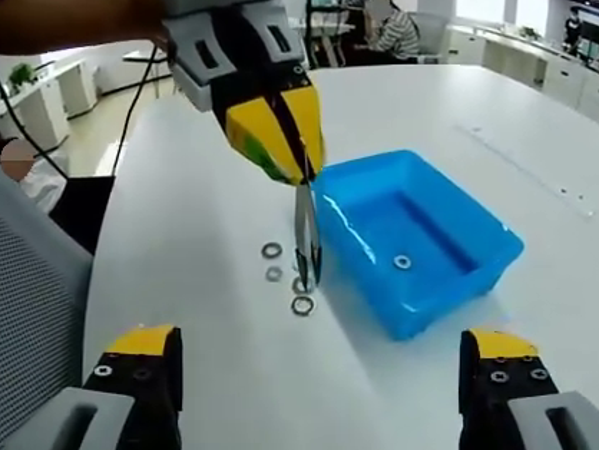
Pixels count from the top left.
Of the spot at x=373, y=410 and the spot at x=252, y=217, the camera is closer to the spot at x=373, y=410.
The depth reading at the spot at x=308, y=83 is 15.1 cm.
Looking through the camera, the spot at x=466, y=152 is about 40.1 cm away.
